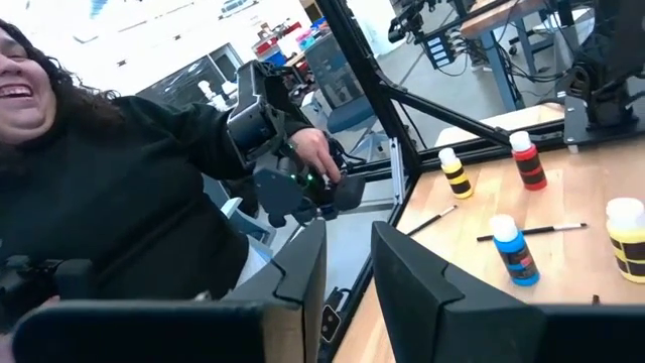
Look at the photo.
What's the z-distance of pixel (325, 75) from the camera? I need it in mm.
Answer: About 3074 mm.
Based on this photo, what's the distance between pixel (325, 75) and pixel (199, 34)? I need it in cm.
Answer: Estimated: 261.7 cm.
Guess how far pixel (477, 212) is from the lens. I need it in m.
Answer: It's roughly 0.574 m from the lens.
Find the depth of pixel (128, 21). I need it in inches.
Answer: Somewhere near 160.0 in.
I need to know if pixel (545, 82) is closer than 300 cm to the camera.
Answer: Yes
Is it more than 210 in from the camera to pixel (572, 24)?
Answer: No
